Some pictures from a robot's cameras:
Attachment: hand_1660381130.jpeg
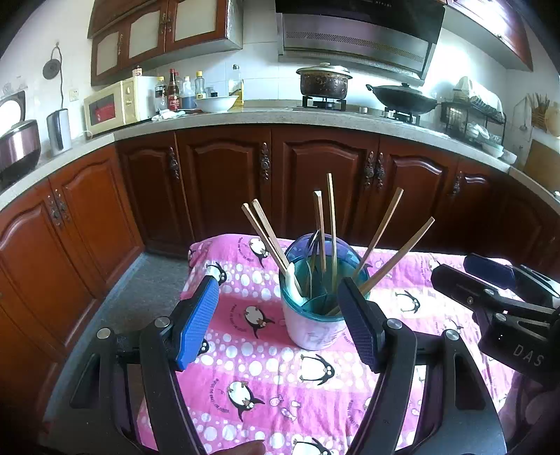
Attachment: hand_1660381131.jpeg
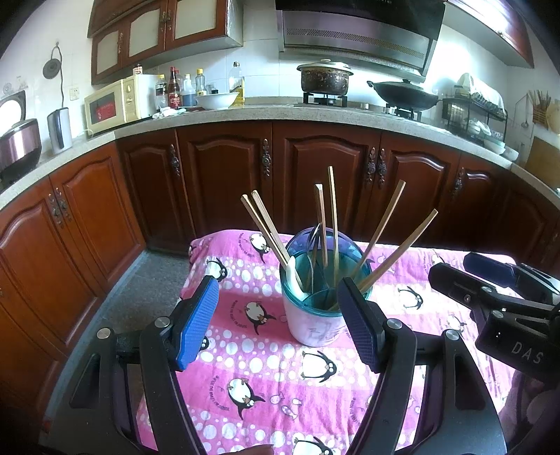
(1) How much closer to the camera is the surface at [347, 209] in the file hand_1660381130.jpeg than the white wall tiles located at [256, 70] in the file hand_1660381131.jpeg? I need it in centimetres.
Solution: 17.3 cm
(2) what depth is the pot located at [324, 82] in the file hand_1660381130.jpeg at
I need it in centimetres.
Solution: roughly 72.2 cm
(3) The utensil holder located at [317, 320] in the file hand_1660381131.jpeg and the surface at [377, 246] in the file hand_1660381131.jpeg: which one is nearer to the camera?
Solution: the utensil holder located at [317, 320] in the file hand_1660381131.jpeg
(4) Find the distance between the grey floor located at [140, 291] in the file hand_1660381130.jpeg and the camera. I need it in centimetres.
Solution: roughly 96.7 cm
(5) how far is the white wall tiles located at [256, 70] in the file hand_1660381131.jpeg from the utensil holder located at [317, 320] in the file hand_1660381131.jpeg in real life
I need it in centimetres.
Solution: roughly 132.2 cm
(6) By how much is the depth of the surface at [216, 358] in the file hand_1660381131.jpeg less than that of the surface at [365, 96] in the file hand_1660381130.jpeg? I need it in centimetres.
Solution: 74.9 cm
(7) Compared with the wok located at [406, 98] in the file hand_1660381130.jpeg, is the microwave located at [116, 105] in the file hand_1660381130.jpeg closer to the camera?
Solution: no
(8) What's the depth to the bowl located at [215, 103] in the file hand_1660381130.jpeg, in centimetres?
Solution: roughly 71.8 cm
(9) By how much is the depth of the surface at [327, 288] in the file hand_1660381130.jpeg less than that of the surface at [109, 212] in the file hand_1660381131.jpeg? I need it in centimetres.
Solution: 53.7 cm
